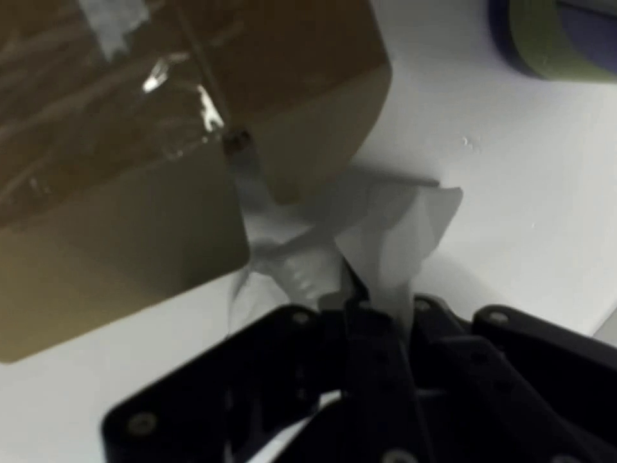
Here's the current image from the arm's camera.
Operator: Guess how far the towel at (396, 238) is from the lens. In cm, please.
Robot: 14.0 centimetres, roughly.
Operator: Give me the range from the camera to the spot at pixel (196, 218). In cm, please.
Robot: I'd say 12.0 centimetres.
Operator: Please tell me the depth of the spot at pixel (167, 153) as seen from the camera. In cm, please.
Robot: About 10.7 centimetres from the camera.
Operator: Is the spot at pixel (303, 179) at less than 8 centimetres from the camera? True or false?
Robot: False
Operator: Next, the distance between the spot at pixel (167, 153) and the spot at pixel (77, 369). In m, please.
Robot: approx 0.131 metres
